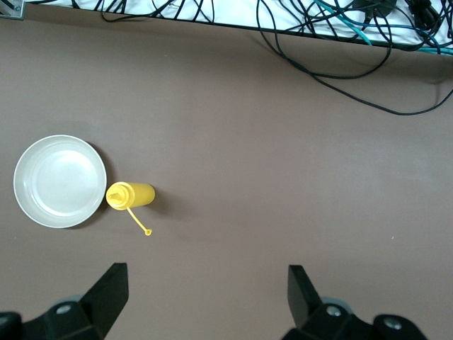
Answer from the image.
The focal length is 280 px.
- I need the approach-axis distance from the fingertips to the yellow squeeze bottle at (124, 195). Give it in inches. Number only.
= 11.4
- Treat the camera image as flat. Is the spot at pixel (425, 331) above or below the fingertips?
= below
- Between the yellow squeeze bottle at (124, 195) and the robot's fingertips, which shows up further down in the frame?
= the robot's fingertips
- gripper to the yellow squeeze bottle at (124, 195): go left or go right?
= left
